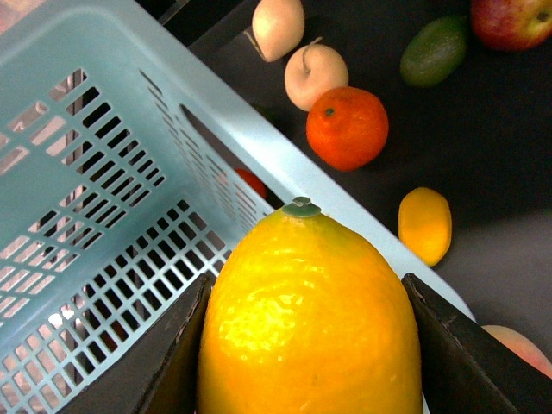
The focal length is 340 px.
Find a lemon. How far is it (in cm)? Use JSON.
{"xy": [310, 320], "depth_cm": 6.9}
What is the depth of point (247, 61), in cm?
57.5
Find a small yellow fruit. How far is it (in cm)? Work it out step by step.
Position in the image: (423, 225)
Edges: (398, 226), (452, 226)
Apparent size = 452 − 398 = 54 px
True size ≈ 5.1 cm
Depth = focal length × true size / apparent size = 340 × 5.1 / 54 = 32.1 cm
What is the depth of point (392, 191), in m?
0.410
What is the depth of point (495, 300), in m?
0.337
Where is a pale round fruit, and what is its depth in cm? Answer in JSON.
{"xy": [315, 76], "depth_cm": 41.7}
